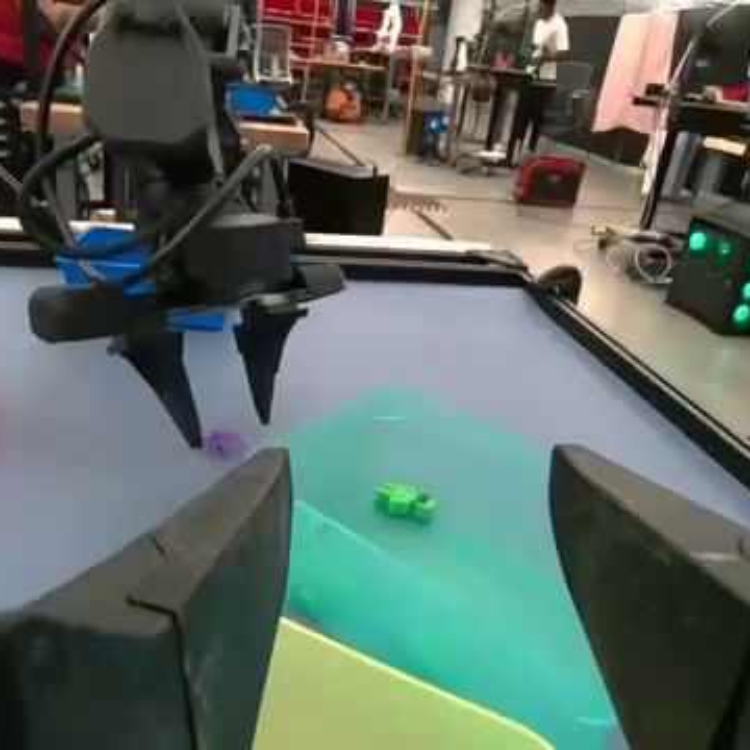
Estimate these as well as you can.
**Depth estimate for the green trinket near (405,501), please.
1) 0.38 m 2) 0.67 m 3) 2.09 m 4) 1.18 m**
1

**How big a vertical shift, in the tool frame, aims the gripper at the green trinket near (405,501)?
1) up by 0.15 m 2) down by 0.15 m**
2

